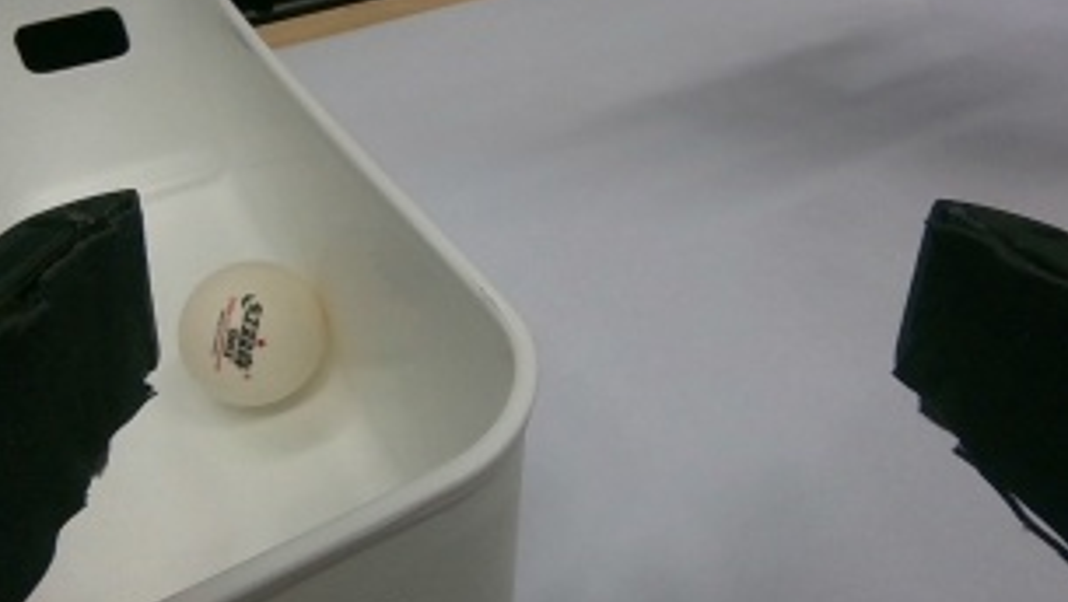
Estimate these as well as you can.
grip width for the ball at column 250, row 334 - 3.8 centimeters
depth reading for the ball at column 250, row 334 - 19.8 centimeters
